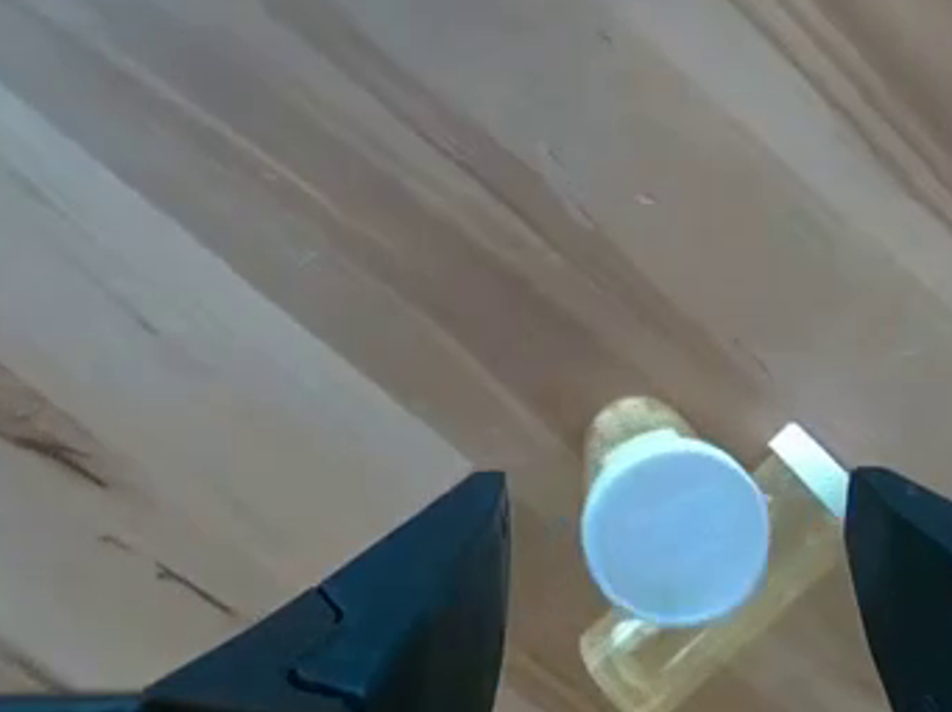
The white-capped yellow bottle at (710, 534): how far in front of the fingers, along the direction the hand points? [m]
0.008 m
